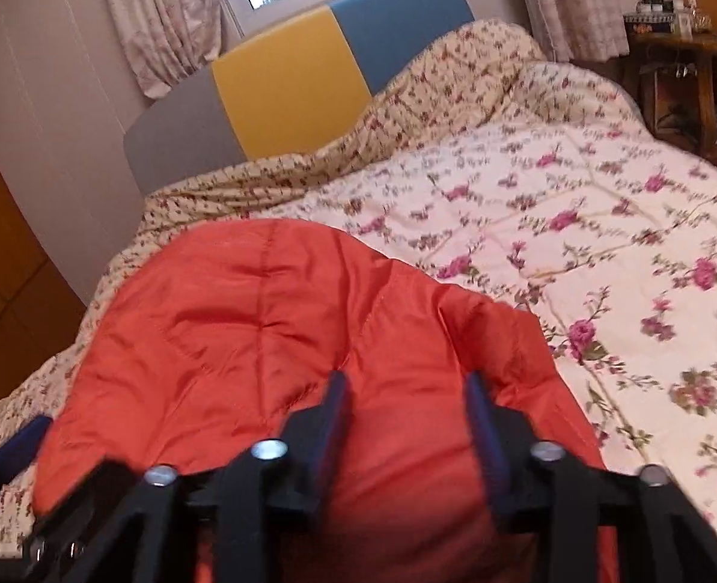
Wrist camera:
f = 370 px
Q1. Compare pixel [370, 242] with pixel [457, 556]: which one is closer to the camera?
A) pixel [370, 242]
B) pixel [457, 556]
A1. B

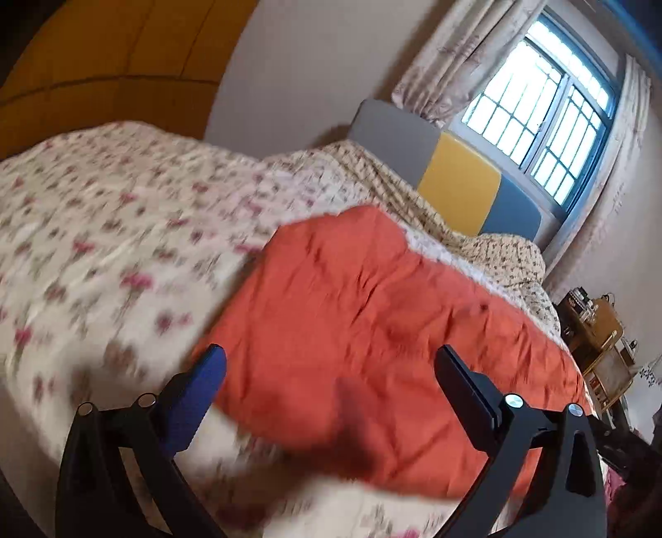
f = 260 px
Q2. Compare pixel [241, 207] with pixel [221, 126]: which one is closer to the camera?
A) pixel [241, 207]
B) pixel [221, 126]
A2. A

